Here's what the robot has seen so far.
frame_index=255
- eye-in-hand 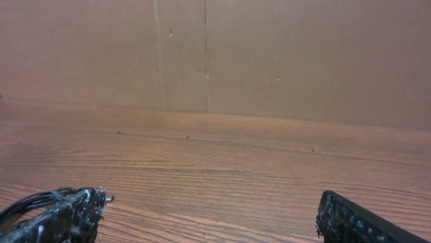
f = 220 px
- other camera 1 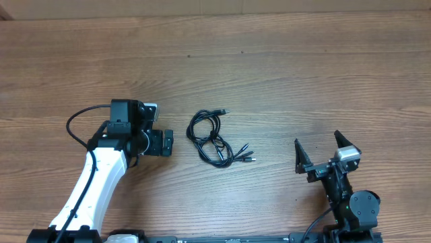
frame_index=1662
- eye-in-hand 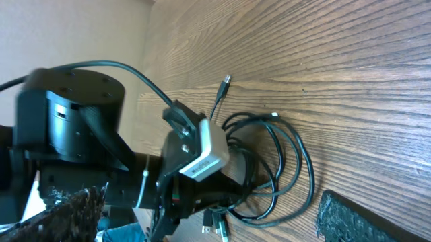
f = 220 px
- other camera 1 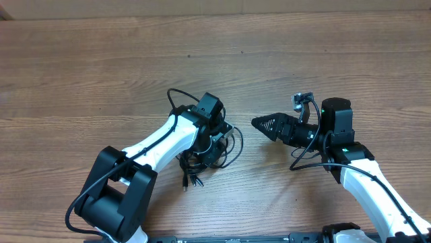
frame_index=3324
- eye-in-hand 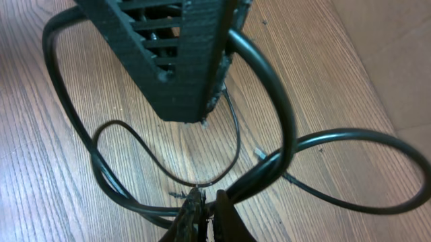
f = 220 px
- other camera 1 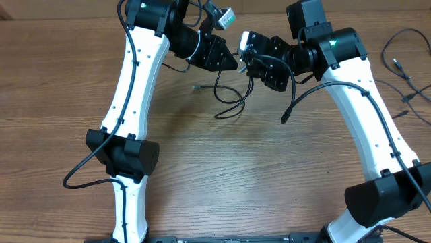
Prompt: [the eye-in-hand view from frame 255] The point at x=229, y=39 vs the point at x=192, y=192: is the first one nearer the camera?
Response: no

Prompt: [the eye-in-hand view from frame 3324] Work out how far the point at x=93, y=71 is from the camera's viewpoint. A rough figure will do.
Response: 0.36 meters

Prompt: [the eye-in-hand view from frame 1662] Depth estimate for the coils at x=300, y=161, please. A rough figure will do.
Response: 0.23 meters

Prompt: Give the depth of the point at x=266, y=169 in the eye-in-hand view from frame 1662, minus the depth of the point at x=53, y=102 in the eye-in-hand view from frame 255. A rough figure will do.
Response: -0.52 meters

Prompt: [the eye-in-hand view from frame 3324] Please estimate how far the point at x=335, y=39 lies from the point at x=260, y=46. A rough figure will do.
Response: 0.16 meters

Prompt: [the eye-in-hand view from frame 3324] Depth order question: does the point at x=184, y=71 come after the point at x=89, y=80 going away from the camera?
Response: no

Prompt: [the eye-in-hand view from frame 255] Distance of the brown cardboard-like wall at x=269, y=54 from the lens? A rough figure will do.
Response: 0.56 meters

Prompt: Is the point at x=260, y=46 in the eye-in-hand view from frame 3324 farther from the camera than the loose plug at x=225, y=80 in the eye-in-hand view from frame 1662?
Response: yes

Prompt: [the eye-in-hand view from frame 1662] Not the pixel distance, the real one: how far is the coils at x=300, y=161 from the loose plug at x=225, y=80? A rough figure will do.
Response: 0.18 meters

